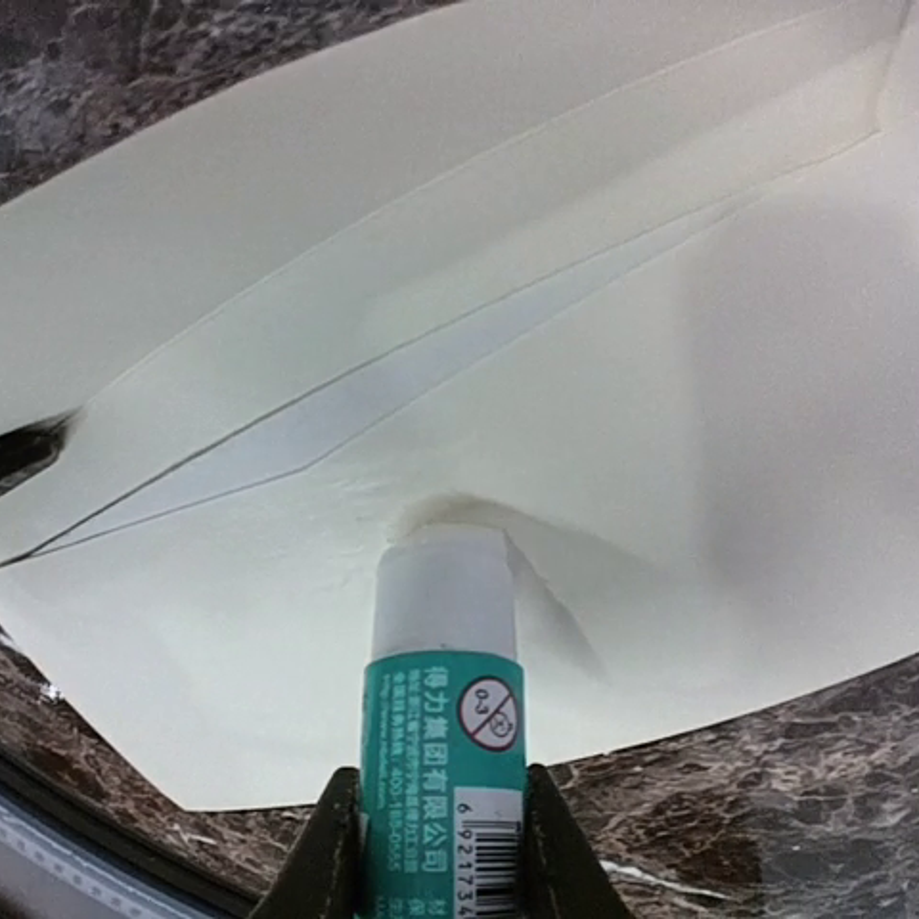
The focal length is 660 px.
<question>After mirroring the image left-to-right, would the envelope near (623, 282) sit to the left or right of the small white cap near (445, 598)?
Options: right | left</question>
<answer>left</answer>
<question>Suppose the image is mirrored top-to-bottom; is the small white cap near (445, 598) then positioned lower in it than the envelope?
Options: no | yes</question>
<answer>no</answer>
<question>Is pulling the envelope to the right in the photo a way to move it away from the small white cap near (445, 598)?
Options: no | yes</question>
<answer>yes</answer>
